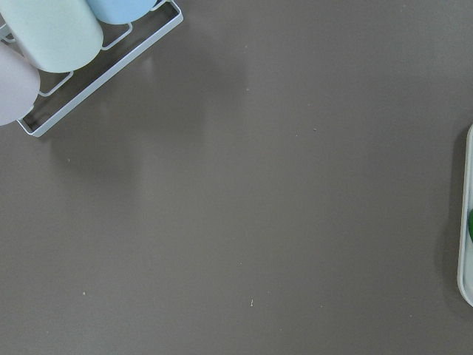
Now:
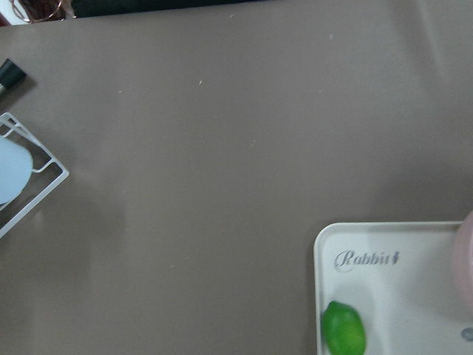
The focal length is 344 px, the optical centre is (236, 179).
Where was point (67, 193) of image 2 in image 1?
[181, 40]
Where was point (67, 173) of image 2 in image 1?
[182, 17]
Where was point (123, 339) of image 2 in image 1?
[236, 206]
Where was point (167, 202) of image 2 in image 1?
[295, 63]
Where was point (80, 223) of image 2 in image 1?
[194, 76]
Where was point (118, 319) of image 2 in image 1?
[232, 185]
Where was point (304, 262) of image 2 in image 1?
[450, 151]
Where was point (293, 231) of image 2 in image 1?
[442, 114]
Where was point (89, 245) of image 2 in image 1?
[204, 101]
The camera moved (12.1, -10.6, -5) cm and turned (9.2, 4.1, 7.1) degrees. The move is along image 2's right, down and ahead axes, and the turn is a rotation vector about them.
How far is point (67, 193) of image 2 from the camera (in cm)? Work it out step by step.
Same point in image 1: (181, 40)
Lens distortion: small
Corrected for the turn = (181, 40) rotated by (-9.2, -4.1, -7.1) degrees = (146, 108)
Disparity in y = 108 - 193 = -85 px
Pixels from centre = 108 - 179 = -71 px
Depth = (focal length × move down - pixels from centre × move ahead) / disparity = (344 × (-10.6) - (-71) × (-5)) / (-85) = (-3646.4 - 355) / (-85) = -4001.4 / (-85) = 47.1 cm
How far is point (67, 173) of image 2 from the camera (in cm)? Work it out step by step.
Same point in image 1: (182, 17)
Lens distortion: small
Corrected for the turn = (182, 17) rotated by (-9.2, -4.1, -7.1) degrees = (145, 87)
Disparity in y = 87 - 173 = -86 px
Pixels from centre = 87 - 179 = -92 px
Depth = (focal length × move down - pixels from centre × move ahead) / disparity = (344 × (-10.6) - (-92) × (-5)) / (-86) = (-3646.4 - 460) / (-86) = -4106.4 / (-86) = 47.7 cm
